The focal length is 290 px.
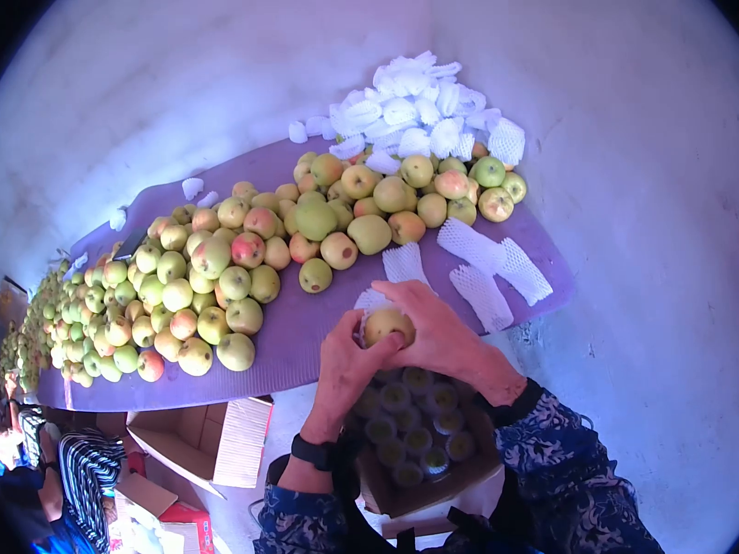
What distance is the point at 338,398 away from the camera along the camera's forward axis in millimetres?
276

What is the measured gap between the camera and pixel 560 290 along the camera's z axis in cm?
43.1

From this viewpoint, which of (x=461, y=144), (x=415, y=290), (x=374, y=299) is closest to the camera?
(x=415, y=290)

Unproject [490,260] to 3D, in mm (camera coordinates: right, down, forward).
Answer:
(204, -30, 448)

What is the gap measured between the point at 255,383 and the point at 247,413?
267 mm

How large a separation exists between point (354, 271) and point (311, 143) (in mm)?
514

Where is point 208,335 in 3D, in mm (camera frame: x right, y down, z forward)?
(-287, 100, 439)

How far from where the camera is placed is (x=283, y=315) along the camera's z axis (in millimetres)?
485

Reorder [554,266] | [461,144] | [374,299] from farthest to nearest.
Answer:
[461,144], [554,266], [374,299]

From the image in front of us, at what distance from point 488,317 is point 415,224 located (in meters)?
0.207

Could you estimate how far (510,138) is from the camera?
0.463 m

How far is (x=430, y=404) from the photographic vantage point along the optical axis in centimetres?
68.7

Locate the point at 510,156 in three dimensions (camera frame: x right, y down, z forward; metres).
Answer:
(0.276, -0.242, 0.478)

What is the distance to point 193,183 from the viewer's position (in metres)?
0.757

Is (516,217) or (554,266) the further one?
(516,217)

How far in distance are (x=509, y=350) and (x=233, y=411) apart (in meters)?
0.828

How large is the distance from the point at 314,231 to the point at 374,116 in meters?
0.323

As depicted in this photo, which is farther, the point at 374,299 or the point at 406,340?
the point at 374,299

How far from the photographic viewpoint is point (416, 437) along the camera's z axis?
0.657 m

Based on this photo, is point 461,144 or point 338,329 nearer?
point 338,329

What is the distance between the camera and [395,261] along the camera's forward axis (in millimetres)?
492

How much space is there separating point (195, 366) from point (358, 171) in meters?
0.466

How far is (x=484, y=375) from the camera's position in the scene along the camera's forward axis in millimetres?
266
